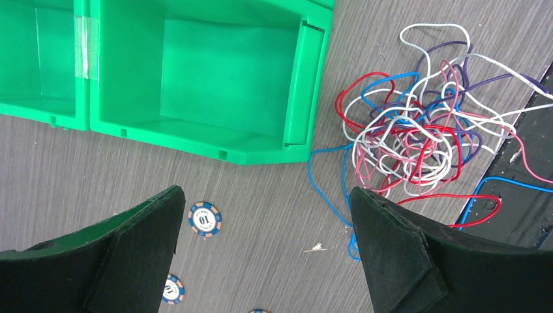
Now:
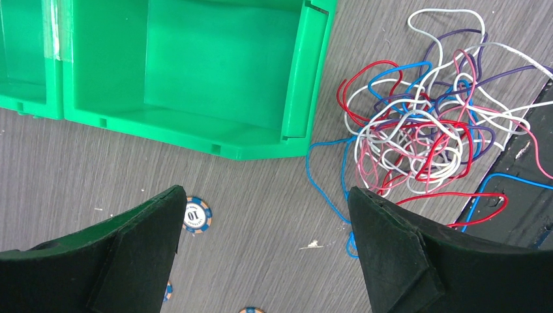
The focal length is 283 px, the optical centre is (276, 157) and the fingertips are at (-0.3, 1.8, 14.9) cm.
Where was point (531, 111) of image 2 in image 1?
[522, 116]
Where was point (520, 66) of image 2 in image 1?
[509, 74]
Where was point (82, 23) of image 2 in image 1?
[107, 46]
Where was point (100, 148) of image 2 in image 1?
[120, 157]
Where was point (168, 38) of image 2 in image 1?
[182, 56]
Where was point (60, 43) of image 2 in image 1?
[89, 64]
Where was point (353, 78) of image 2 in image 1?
[348, 89]
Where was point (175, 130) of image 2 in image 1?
[186, 138]
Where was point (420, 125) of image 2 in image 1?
[409, 131]
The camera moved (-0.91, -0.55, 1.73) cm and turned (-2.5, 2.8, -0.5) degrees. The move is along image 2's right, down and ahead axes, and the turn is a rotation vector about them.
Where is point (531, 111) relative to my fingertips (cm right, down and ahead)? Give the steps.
In image 1: (522, 116)
Lens distortion: small
Without the rotation = (522, 116) rotated by (2.5, -2.8, 0.5) degrees = (501, 107)
Shift in x = 501 - 531 = -30 px
Pixels from centre = 501 - 276 = 225 px
Depth = (focal length * move right - pixels from centre * move ahead) / shift = (283 * (-0.91) - 225 * 1.73) / (-30) = (-257.53 - 389.25) / (-30) = -646.78 / (-30) = 21.6 cm
Right of the camera ~ 19.7 cm
Down from the camera ~ -3.5 cm
Offset = (right, down, depth) - fingertips = (19.7, -3.5, 21.6) - (-0.3, 1.8, 14.9) = (20.0, -5.3, 6.7) cm
Between the fingers? no
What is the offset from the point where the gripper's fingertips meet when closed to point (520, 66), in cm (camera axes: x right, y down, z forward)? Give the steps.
In image 1: (509, 74)
Lens distortion: small
Without the rotation = (509, 74) rotated by (2.5, -2.8, 0.5) degrees = (490, 66)
Shift in x = 490 - 520 = -30 px
Pixels from centre = 490 - 276 = 214 px
Depth = (focal length * move right - pixels from centre * move ahead) / shift = (283 * (-0.91) - 214 * 1.73) / (-30) = (-257.53 - 370.22) / (-30) = -627.75 / (-30) = 20.9 cm
Right of the camera ~ 18.3 cm
Down from the camera ~ -6.8 cm
Offset = (right, down, depth) - fingertips = (18.3, -6.8, 20.9) - (-0.3, 1.8, 14.9) = (18.6, -8.6, 6.0) cm
Between the fingers? no
